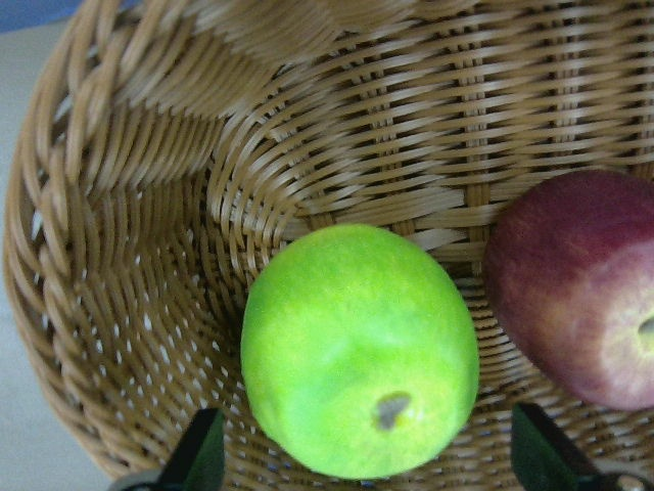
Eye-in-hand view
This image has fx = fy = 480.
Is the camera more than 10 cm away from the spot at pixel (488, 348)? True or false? True
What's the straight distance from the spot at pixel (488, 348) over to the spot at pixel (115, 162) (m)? 0.178 m
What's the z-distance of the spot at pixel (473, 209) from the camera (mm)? 191 mm
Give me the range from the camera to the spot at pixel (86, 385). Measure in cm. 14.0 cm
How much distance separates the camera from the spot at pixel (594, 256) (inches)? 5.6 in
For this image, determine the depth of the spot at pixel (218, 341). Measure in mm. 202 mm
